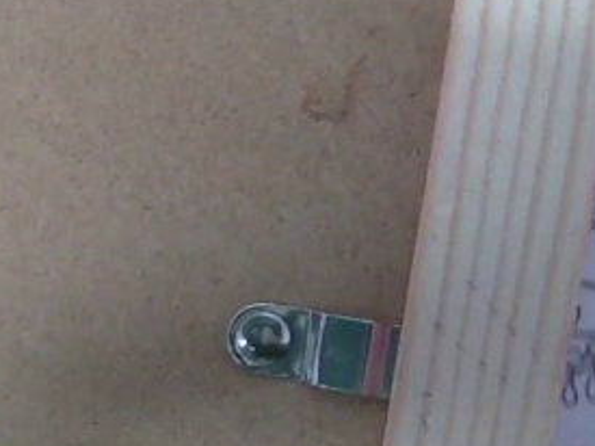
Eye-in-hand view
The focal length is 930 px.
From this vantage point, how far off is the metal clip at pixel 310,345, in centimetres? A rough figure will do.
around 11 centimetres
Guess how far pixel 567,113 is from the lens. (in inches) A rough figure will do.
around 4 inches
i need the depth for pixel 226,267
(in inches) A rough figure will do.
around 5 inches
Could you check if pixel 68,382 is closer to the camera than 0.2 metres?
yes
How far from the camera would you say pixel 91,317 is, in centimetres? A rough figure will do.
around 12 centimetres
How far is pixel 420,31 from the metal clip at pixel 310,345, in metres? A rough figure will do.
around 0.04 metres
